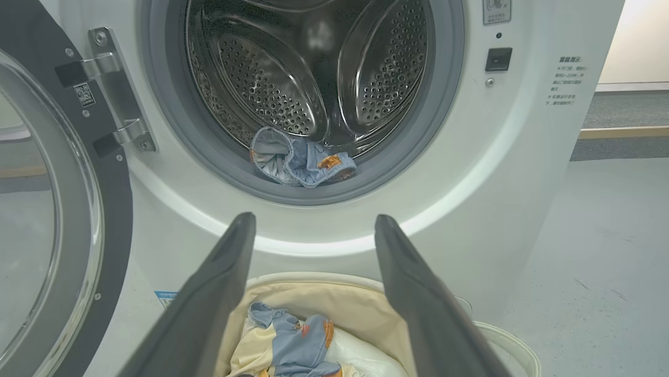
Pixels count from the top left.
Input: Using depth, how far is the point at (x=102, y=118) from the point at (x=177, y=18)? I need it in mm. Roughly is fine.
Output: Roughly 133 mm
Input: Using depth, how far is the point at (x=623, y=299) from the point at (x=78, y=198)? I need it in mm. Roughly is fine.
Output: Roughly 939 mm
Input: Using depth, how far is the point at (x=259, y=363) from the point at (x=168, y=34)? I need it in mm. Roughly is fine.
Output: Roughly 393 mm
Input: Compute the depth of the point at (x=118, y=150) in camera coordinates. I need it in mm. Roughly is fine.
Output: Roughly 323 mm
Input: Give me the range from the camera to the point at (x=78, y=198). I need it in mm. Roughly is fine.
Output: Roughly 271 mm
